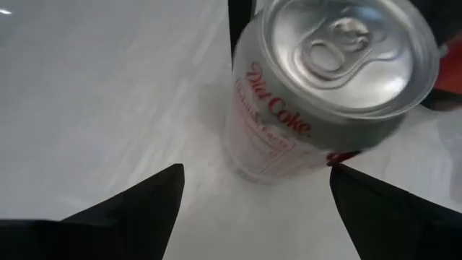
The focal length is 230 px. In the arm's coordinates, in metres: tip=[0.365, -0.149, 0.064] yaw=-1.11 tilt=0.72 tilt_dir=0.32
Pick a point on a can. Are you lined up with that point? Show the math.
Can: at (325, 86)
Spot straight below the gripper: (235, 190)
Offset right in the image ~ 0.013 m
Offset up in the image ~ 0.017 m
Image right, in the arm's axes = (cos(yaw), sin(yaw)) = (cos(-1.11), sin(-1.11)) = (0.445, -0.896)
Image up, in the arm's axes = (-sin(yaw), cos(yaw)) = (0.896, 0.445)
Move = offset right * image right + offset up * image up = 0.013 * (0.445, -0.896) + 0.017 * (0.896, 0.445) = (0.021, -0.004) m
Target = tip + move = (0.365, -0.149) + (0.021, -0.004) = (0.386, -0.153) m
Distance to move = sqrt(0.021**2 + (-0.004)**2) = 0.021 m
Lined up (within 0.02 m)? 0.021 >= 0.02, so no
